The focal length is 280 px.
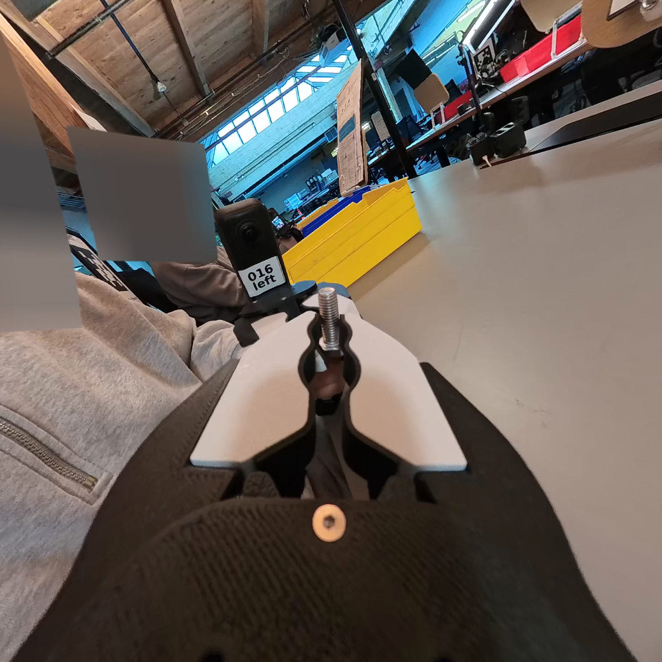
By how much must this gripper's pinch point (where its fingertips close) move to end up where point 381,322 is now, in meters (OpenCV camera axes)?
(0.068, -0.004, 0.229)

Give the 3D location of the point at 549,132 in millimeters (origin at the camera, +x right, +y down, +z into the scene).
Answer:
(465, -421, 591)

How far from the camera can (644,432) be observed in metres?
0.14

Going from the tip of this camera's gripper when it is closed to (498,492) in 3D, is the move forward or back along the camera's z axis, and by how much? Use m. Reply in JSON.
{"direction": "back", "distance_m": 0.086}

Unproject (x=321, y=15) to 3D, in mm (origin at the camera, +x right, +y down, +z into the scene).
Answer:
(-159, -5477, 4819)

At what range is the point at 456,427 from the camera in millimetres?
74

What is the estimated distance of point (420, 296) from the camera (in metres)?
0.37

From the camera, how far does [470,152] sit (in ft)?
2.31

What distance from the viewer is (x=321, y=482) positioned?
233mm

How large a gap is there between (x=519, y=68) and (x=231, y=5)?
420.5 cm

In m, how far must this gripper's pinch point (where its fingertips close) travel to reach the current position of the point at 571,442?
0.15

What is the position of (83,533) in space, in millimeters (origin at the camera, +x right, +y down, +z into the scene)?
(-150, 123, 169)

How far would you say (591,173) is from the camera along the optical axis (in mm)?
362

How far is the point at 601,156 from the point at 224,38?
19.580 ft

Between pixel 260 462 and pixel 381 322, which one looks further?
pixel 381 322

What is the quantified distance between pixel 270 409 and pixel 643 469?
17.7 cm

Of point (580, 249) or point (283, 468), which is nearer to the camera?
point (283, 468)

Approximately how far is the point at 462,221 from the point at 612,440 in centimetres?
42.9

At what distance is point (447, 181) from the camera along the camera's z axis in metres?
0.78

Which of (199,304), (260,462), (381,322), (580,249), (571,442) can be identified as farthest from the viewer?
(199,304)

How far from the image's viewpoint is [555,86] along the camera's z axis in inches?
63.06

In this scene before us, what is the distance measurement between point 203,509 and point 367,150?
589.8cm

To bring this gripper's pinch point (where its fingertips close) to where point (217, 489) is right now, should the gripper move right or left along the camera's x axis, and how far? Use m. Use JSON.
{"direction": "left", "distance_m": 0.024}

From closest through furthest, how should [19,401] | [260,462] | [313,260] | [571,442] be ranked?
[260,462] < [571,442] < [19,401] < [313,260]

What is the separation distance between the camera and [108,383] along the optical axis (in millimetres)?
238

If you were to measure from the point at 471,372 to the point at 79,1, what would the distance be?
15.255ft
